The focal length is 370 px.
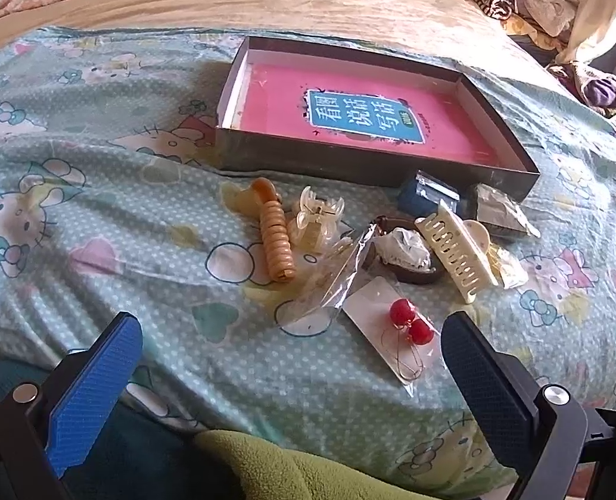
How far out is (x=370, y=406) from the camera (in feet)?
0.687

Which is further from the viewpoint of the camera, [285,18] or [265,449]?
[285,18]

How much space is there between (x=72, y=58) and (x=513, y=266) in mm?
583

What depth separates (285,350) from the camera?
8.51 inches

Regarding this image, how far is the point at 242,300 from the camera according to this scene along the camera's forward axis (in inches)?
8.78

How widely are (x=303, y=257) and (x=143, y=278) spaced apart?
0.109 metres

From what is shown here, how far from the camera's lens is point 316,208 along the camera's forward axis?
0.257 m

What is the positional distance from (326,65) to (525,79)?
50.7cm

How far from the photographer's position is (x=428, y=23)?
756 mm

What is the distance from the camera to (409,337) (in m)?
0.222

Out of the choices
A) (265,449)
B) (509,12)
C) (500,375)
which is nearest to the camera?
(500,375)

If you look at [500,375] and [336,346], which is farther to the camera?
[336,346]

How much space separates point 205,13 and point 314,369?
620 mm

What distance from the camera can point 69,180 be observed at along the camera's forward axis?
0.249 metres

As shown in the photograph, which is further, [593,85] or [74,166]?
[593,85]

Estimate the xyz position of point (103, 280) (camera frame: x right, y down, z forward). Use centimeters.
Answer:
(-13.0, 2.2, 20.9)

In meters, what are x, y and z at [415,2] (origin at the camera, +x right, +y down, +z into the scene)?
(0.338, -0.737, 0.893)

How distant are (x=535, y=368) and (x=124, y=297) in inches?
11.61

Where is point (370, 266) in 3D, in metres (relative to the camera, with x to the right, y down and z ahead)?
(0.043, 0.012, 0.252)

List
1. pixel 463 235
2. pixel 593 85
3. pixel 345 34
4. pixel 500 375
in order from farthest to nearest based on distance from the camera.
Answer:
pixel 593 85, pixel 345 34, pixel 463 235, pixel 500 375

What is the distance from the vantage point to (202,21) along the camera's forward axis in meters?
0.512

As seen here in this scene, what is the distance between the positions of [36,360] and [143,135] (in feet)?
0.719

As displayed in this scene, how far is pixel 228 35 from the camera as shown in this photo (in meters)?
0.474
